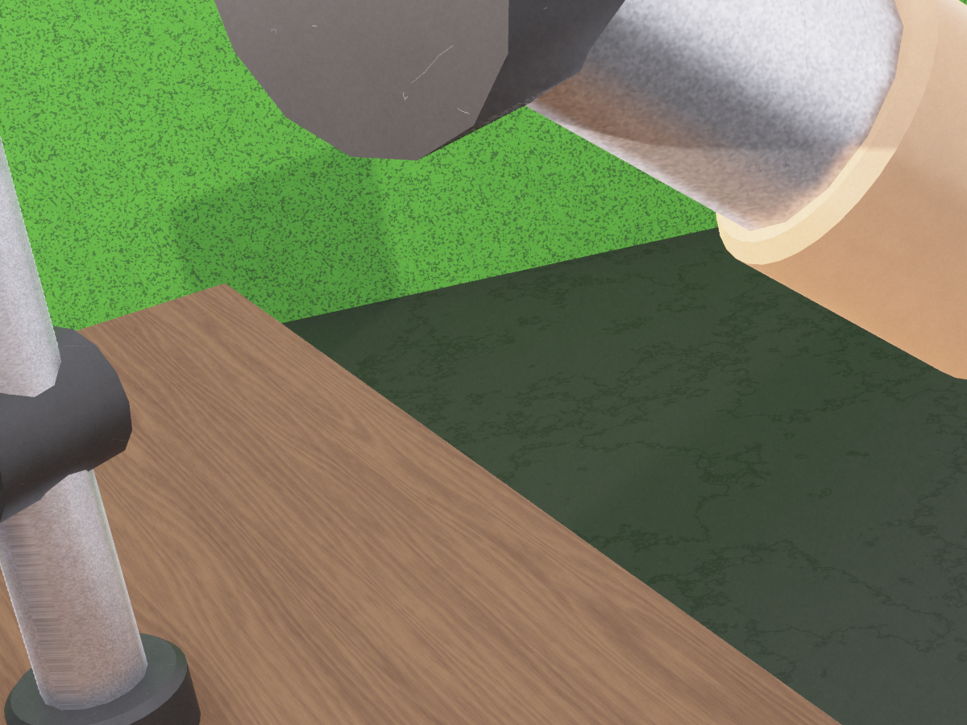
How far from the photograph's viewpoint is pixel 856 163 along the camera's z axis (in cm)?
29.4

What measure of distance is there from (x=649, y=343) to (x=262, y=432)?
2.082 metres

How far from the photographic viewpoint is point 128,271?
11.290 ft

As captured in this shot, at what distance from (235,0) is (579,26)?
0.188 feet

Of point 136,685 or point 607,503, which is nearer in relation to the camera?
point 136,685

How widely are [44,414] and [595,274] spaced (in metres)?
2.815

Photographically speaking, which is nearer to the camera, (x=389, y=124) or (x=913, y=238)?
(x=389, y=124)

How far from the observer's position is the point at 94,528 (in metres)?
0.756

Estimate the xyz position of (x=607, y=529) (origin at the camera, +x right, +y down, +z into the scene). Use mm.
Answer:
(178, 241, 2543)

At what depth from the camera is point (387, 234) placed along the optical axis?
3.510 m

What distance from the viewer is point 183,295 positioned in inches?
136.96

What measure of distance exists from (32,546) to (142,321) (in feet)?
1.961

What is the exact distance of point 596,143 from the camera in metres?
0.303

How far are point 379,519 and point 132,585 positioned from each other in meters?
0.137

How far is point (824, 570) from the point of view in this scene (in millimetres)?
2344

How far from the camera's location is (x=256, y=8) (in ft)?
0.930

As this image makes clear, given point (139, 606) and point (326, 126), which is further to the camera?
point (139, 606)

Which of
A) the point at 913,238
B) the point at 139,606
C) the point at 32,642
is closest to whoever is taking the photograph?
the point at 913,238

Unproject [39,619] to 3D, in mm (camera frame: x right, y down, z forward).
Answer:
(-190, 110, 757)

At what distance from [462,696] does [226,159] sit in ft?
8.856

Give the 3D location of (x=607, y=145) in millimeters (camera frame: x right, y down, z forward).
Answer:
(21, -37, 302)

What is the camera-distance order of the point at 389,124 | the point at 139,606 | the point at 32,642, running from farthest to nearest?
the point at 139,606 → the point at 32,642 → the point at 389,124

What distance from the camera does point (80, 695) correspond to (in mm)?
771
